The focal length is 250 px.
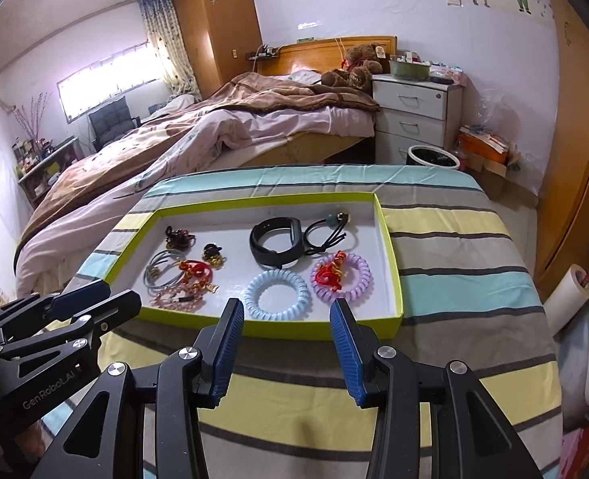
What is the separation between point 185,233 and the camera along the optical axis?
0.934 ft

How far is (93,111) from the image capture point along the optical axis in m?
1.72

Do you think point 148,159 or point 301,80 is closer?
point 148,159

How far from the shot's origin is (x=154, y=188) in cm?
43.4

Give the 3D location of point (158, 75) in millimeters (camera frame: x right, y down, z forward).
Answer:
(-1556, -1923, 2088)

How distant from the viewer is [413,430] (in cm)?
4.3

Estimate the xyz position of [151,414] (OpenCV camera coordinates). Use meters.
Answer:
(-0.110, 0.137, 0.133)

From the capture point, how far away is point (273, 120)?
90.6 centimetres

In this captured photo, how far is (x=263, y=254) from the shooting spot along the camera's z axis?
0.23 meters

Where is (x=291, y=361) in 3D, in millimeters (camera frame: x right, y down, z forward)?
(-1, 88, 164)

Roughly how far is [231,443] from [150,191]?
1.502ft

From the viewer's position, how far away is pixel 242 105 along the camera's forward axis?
0.87 m

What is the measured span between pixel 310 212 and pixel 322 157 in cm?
87.0

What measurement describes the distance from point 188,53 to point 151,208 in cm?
277.3

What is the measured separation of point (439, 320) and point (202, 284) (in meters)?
0.21

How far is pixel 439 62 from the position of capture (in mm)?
1005

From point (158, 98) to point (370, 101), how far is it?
2418mm

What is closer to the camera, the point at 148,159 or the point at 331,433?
the point at 331,433

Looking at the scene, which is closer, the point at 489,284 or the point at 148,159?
the point at 489,284

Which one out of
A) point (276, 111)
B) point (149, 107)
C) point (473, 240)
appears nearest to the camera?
point (473, 240)

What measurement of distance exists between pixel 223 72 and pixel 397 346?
2518mm

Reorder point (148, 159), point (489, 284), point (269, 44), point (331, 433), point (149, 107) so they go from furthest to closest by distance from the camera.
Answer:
1. point (149, 107)
2. point (269, 44)
3. point (148, 159)
4. point (489, 284)
5. point (331, 433)

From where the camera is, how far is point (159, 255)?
0.27 m
